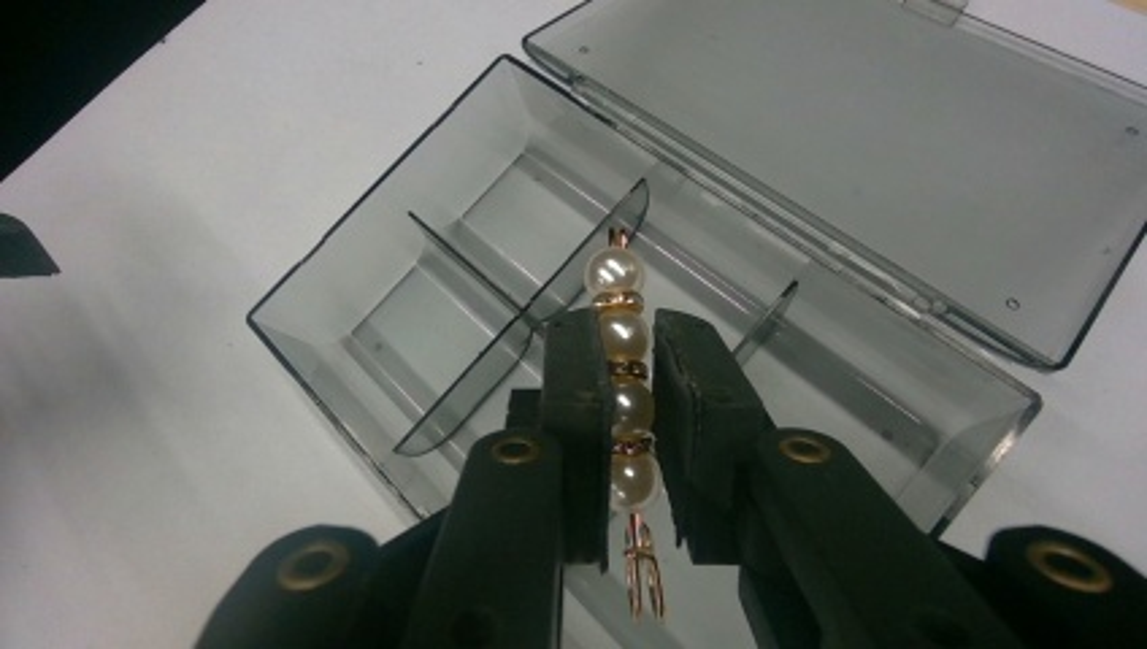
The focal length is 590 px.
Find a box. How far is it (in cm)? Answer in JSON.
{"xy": [834, 150], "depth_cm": 20.5}
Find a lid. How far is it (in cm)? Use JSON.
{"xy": [937, 158], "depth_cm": 19.6}
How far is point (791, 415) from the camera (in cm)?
17.9
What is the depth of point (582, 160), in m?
0.22
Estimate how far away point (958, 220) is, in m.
0.19
